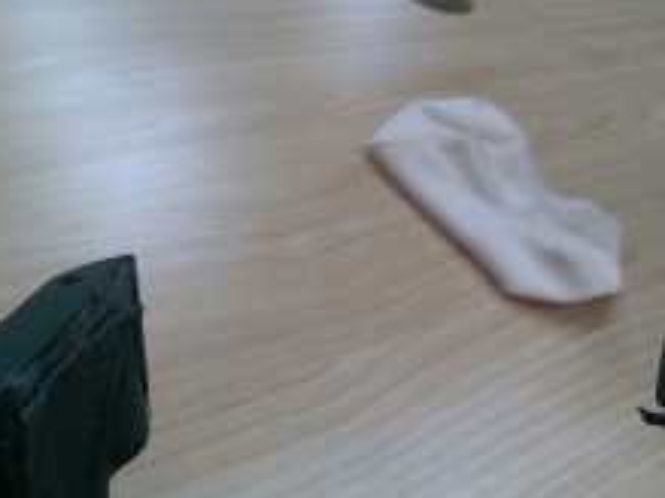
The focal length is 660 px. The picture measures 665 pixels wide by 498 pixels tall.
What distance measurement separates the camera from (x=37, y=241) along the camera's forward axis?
0.781 feet

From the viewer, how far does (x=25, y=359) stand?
67mm

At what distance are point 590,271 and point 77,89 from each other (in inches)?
9.59

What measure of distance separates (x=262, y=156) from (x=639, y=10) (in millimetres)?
396

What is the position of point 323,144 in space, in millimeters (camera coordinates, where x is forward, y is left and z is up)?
(315, 4, 49)

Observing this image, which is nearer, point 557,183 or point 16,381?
point 16,381

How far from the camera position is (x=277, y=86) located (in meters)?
0.349

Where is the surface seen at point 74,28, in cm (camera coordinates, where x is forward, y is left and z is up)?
(35.8, 13.8, 11.7)

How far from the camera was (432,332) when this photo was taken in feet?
0.772

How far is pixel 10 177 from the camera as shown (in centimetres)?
26.1

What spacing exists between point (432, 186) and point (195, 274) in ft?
0.364

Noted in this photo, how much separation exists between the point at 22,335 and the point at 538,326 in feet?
0.683

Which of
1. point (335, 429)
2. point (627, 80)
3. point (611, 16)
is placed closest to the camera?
point (335, 429)

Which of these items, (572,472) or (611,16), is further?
(611,16)

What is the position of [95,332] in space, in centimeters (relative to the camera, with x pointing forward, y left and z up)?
(8.0, 2.9, -1.0)

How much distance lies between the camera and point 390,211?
11.21 inches

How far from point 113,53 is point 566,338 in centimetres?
26.2

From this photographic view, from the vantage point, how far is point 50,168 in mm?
270

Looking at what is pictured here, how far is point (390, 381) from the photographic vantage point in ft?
0.708

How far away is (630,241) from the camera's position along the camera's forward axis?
297 mm

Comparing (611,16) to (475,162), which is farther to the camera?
(611,16)

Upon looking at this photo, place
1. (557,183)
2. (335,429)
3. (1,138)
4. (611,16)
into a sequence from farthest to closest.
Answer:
(611,16) > (557,183) > (1,138) > (335,429)

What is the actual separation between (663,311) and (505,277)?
69 millimetres
